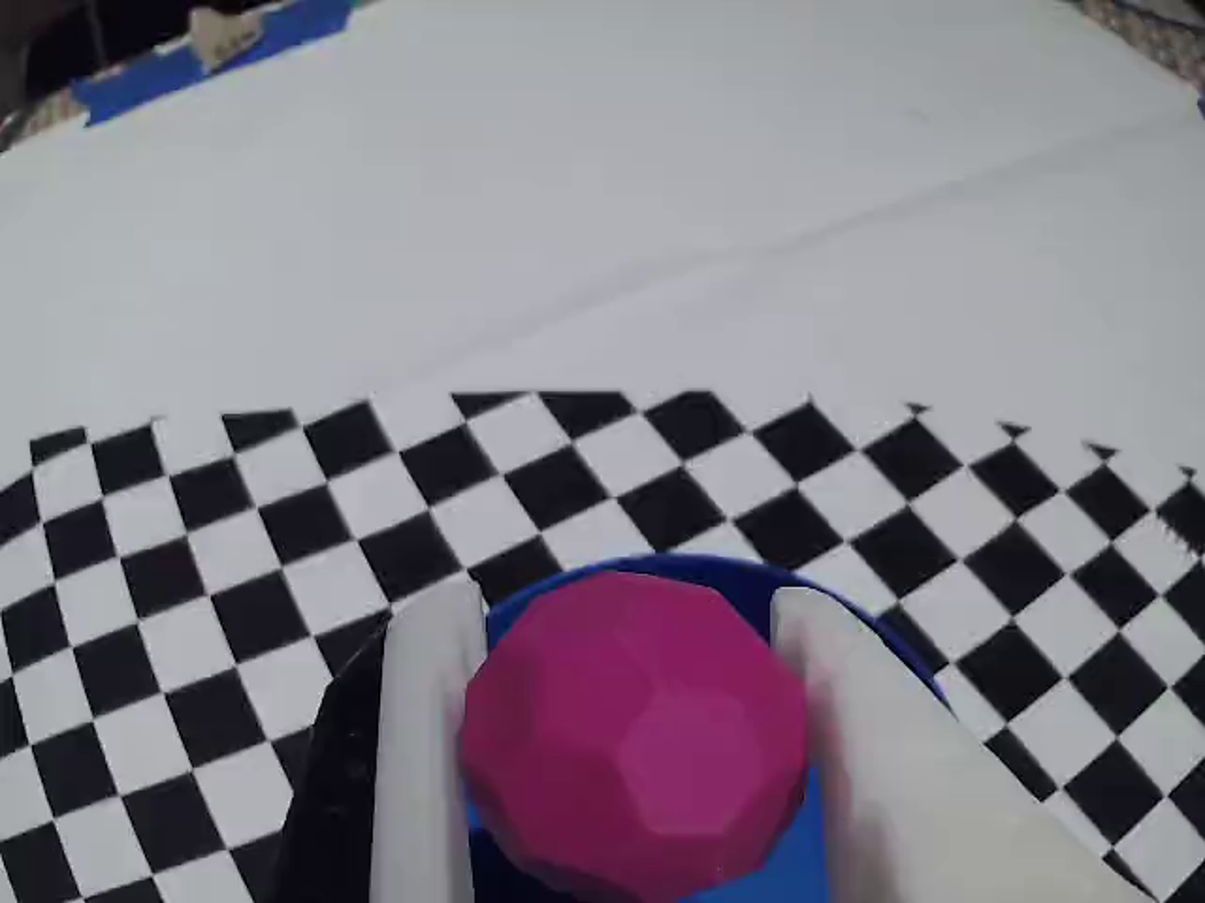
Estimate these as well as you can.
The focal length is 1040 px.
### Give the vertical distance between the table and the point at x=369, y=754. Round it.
About 4 in.

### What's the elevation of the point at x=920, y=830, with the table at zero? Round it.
About 5 in.

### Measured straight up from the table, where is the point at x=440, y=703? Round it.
About 4 in.

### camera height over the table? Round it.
About 8 in.

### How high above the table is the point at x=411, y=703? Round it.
About 4 in.

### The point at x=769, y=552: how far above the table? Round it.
About 0 in.

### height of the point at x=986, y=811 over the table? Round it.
About 5 in.

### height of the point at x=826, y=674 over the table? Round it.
About 4 in.

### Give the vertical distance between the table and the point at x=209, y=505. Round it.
About 0 in.

